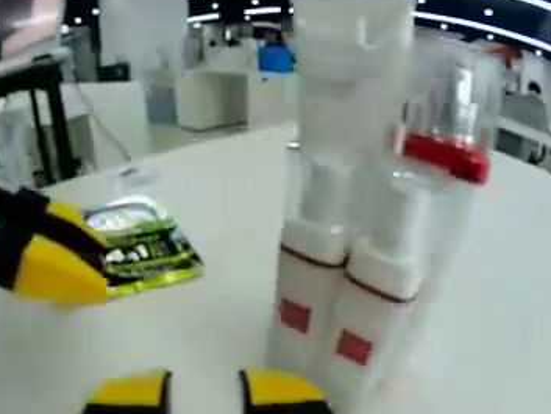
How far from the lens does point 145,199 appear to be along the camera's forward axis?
341mm

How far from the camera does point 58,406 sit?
0.384 ft

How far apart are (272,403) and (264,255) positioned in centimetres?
18.7

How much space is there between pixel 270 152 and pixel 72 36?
488.4 cm

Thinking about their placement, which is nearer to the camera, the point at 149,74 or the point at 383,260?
the point at 383,260

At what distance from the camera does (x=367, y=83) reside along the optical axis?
5.08 inches

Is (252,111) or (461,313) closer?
(461,313)

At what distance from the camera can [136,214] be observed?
12.13 inches

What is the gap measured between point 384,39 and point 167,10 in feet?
14.803

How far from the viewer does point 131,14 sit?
3.300 meters

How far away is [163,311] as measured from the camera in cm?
19.6

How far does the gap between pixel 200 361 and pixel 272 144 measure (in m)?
0.450

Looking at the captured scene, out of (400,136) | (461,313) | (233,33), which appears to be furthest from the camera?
(233,33)

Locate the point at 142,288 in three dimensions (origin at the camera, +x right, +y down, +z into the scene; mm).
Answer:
(-92, 57, 211)

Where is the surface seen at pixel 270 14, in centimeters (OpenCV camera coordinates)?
(7.2, -317.1, 476.7)

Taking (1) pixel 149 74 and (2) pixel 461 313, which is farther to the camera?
(1) pixel 149 74

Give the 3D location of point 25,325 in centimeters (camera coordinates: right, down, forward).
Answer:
(-16.2, 7.9, 15.9)

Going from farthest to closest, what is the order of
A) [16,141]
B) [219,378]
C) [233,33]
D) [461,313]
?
[233,33], [16,141], [461,313], [219,378]

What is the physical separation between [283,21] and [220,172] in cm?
535.0

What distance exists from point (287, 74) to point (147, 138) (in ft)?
4.432

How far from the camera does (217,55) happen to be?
3.144 metres

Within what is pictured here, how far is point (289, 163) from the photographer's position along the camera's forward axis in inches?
19.09

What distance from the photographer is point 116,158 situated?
1.884 metres
